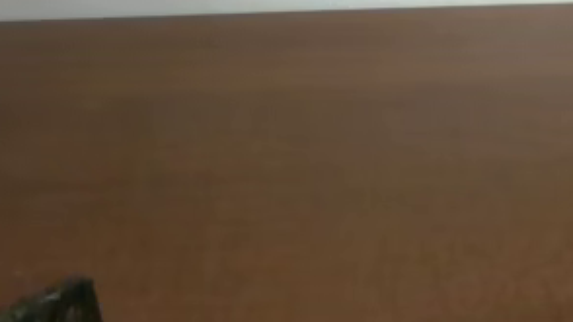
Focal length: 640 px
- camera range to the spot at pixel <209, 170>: 43 centimetres
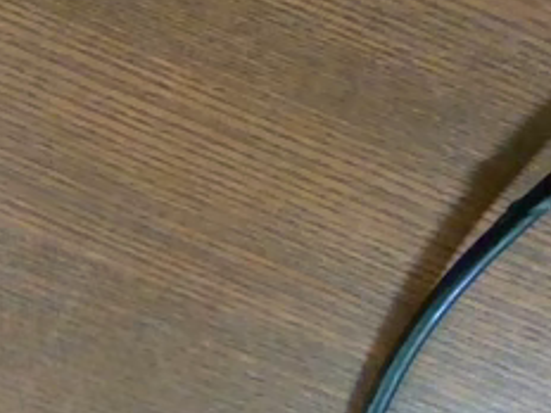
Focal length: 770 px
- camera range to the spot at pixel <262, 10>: 18 centimetres
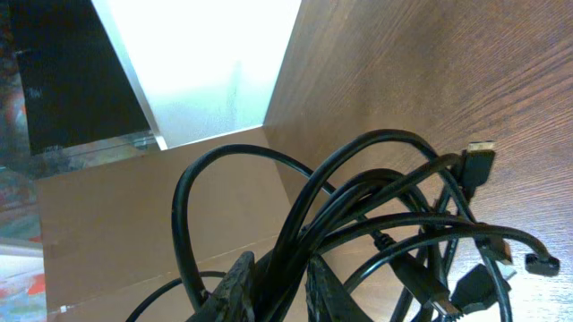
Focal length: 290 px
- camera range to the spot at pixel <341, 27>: 51 centimetres
